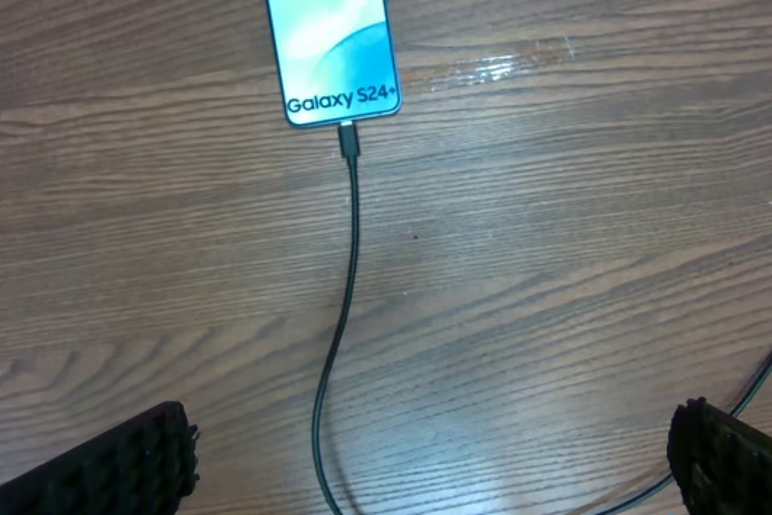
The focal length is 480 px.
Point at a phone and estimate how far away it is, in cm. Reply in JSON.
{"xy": [332, 38], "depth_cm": 29.8}
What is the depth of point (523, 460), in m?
0.331
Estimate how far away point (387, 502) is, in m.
0.330
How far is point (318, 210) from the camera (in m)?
0.314
